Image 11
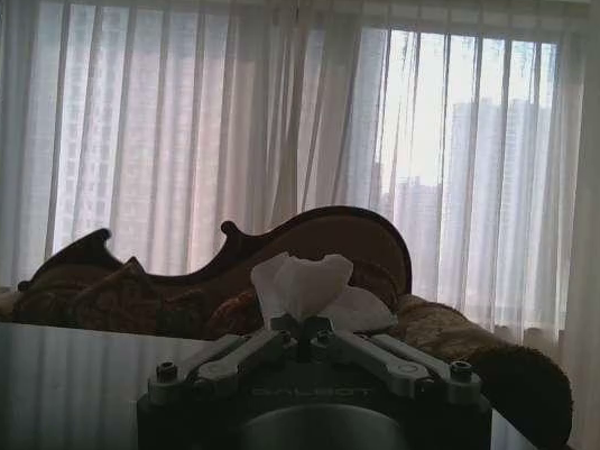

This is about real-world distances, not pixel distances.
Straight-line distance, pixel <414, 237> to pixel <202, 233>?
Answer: 1.20 metres
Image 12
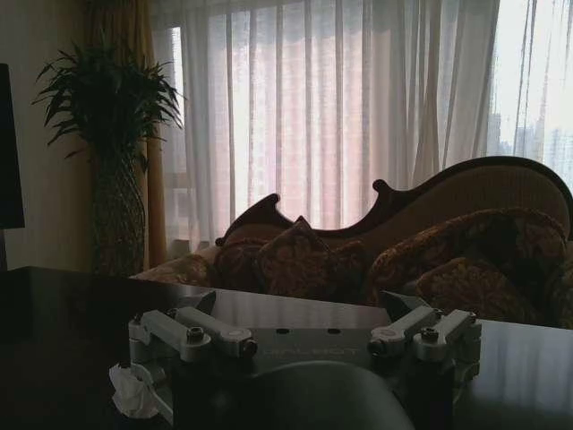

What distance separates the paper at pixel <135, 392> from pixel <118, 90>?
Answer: 1.75 metres
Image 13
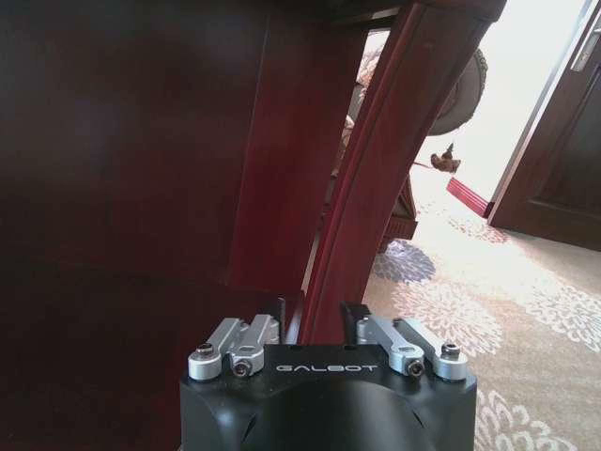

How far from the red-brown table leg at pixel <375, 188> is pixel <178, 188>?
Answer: 0.48 metres
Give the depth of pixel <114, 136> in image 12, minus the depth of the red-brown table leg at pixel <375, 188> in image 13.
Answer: 1.52 metres
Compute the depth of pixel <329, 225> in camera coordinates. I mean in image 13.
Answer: 0.44 metres
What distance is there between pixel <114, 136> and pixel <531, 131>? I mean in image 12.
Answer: 2.35 metres
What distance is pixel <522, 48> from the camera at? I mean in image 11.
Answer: 2.57 metres
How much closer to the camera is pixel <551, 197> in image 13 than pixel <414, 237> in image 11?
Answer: 0.77 metres
